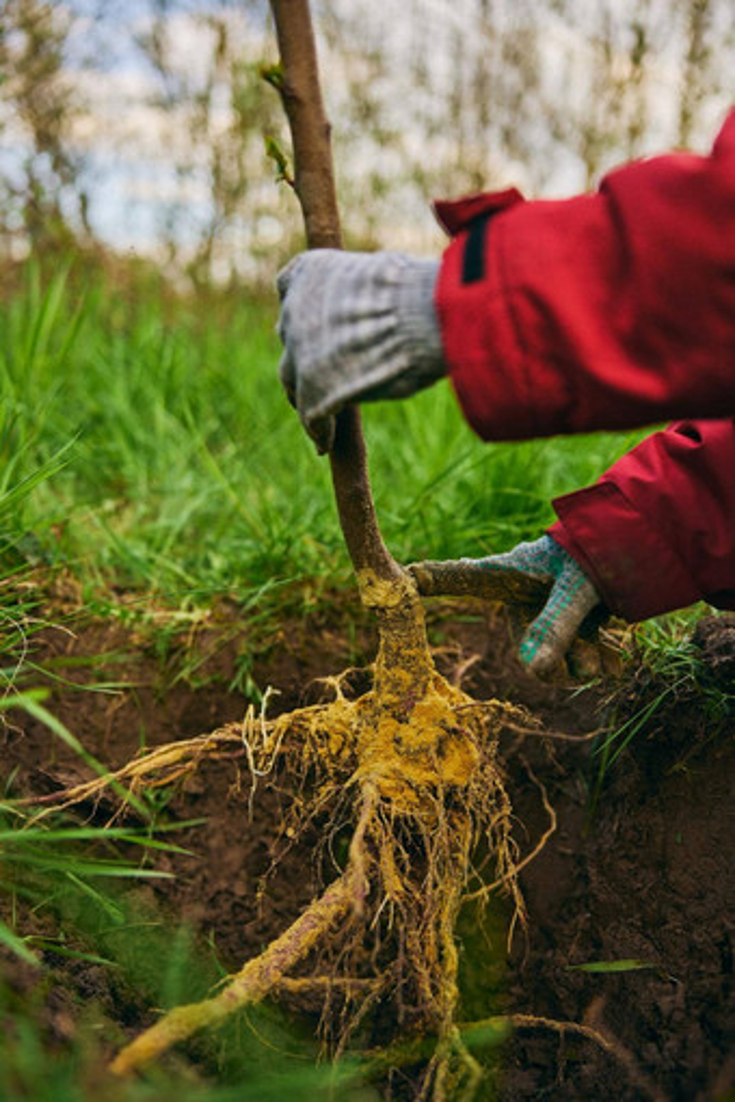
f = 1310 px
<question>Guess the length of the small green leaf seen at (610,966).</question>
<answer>Looks like 2.4 inches.</answer>
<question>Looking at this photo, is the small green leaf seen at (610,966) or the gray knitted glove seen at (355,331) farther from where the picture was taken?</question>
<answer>The small green leaf.</answer>
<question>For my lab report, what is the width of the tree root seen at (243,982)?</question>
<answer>That'd be about 0.8 inches.</answer>
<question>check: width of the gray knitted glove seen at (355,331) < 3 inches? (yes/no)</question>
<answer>no</answer>
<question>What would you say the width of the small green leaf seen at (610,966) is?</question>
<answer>Around 0.3 inches, I'd say.</answer>
